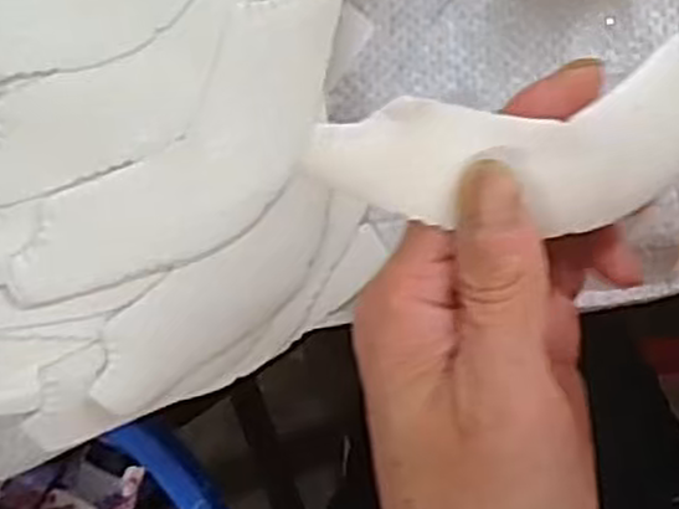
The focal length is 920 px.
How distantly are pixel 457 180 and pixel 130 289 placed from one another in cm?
11.6

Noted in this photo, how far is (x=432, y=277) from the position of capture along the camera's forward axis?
21.4 cm

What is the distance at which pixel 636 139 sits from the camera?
212 mm

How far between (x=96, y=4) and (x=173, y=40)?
0.022 metres

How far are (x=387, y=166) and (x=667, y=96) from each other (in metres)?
0.072

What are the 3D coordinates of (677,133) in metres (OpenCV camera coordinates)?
(0.083, -0.030, 0.214)

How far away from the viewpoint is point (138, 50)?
260 mm

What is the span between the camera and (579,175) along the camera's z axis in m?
0.212

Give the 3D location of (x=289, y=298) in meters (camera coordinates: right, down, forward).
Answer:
(-0.012, 0.012, 0.289)

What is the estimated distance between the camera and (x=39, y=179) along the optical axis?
0.904 feet

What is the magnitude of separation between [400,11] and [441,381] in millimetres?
130

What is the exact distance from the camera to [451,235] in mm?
212

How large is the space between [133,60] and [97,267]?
0.059 meters

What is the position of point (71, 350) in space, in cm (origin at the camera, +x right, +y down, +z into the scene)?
(-7.2, 2.5, 29.1)

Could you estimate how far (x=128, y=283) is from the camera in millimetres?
281

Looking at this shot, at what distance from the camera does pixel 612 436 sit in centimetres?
43.2

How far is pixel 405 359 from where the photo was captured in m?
0.212
